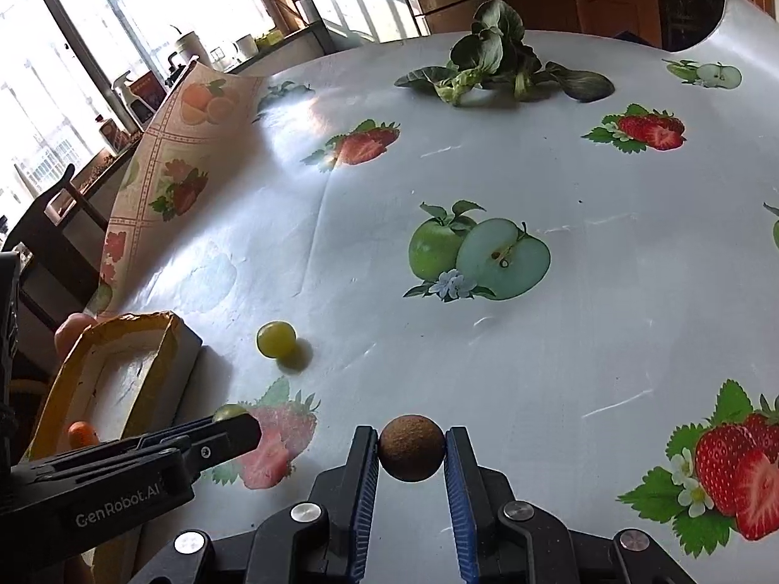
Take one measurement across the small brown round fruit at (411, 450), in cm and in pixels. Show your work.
Physical size ~ 2.0 cm
Edge pixels: (411, 414), (411, 482)
Apparent size = 482 - 414 = 68 px
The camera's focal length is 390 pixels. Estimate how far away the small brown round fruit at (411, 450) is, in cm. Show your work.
Distance = focal length * physical size / apparent size = 390 * 2.0 / 68 = 11.5 cm
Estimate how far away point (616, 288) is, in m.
0.192
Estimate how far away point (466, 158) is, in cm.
28.1
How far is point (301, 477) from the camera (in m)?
0.196
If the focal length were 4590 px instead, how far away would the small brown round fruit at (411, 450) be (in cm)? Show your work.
Distance = focal length * physical size / apparent size = 4590 * 2.0 / 68 = 135.0 cm
